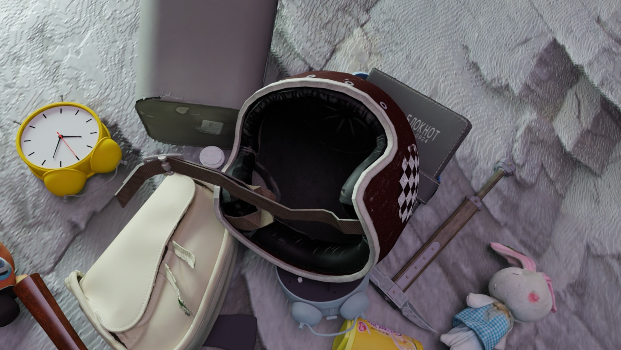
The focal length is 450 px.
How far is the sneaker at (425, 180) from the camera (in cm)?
67.9
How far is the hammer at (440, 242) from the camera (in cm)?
67.0
